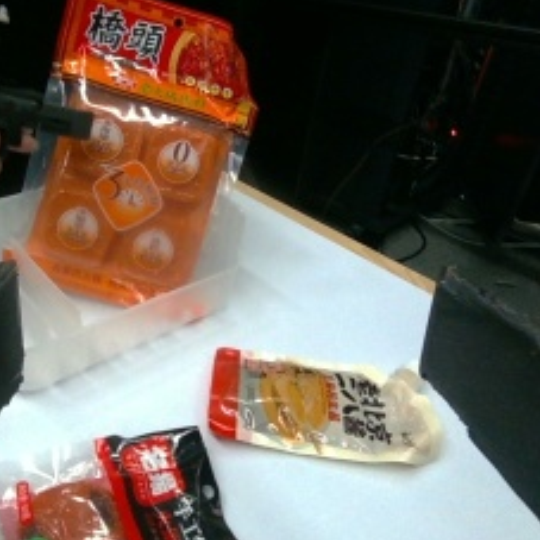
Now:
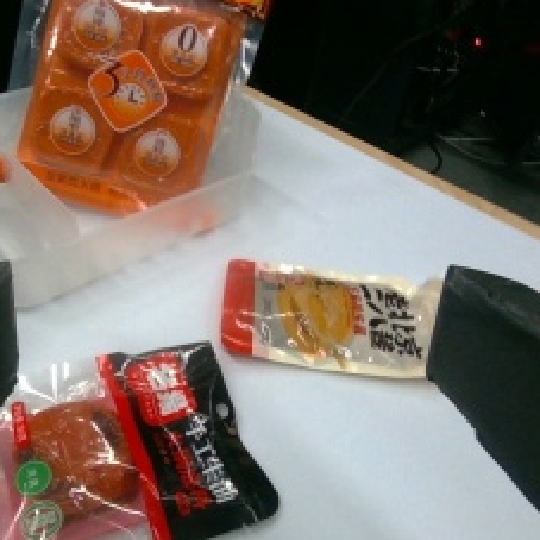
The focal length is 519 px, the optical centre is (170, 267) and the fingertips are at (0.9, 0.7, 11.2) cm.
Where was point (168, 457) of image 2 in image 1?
[158, 536]
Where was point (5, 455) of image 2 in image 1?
[10, 533]
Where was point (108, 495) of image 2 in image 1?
out of view
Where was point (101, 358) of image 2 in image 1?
[98, 440]
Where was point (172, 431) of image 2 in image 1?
[162, 511]
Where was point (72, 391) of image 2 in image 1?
[71, 472]
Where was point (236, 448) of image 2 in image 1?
[220, 528]
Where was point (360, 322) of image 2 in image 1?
[334, 409]
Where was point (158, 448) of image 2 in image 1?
[148, 527]
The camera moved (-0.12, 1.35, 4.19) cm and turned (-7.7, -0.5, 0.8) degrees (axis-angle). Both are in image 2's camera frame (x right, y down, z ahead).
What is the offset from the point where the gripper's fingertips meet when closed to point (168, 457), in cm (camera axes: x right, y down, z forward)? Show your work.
Match in image 1: (158, 536)
Lens distortion: small
With the camera's turn undone = (158, 536) rotated by (7.7, 0.5, -0.8) degrees = (166, 453)
Parallax in y = 453 - 457 = -4 px, too small to triangulate
Estimated depth ~ 26.2 cm
Right of the camera = (x - centre x) * depth / focal length = (168 - 170) * 26.2 / 519 = -0.1 cm
Down from the camera = (y - centre y) * depth / focal length = (457 - 267) * 26.2 / 519 = 9.6 cm
Offset = (right, down, depth) - fingertips = (-0.1, 9.6, 26.2) - (0.9, 0.7, 11.2) = (-1.0, 8.9, 15.0) cm
Would the fingertips close on that exact spot? no
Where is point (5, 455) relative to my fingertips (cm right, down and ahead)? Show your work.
Match in image 1: (10, 533)
Lens distortion: small
With the camera's turn undone = (10, 533) rotated by (7.7, 0.5, -0.8) degrees = (27, 452)
Parallax in x = 27 - 5 = 22 px
Pixels from centre = 27 - 170 = -143 px
Depth = (focal length * move right - pixels from centre * move ahead) / parallax = (519 * (-0.12) - (-143) * 4.19) / 22 = (-62.28 - (-599.17)) / 22 = 536.89 / 22 = 24.4 cm
Right of the camera = (x - centre x) * depth / focal length = (5 - 170) * 24.4 / 519 = -7.8 cm
Down from the camera = (y - centre y) * depth / focal length = (455 - 267) * 24.4 / 519 = 8.8 cm
Offset = (right, down, depth) - fingertips = (-7.8, 8.8, 24.4) - (0.9, 0.7, 11.2) = (-8.7, 8.1, 13.2) cm
Would the fingertips close on that exact spot? no
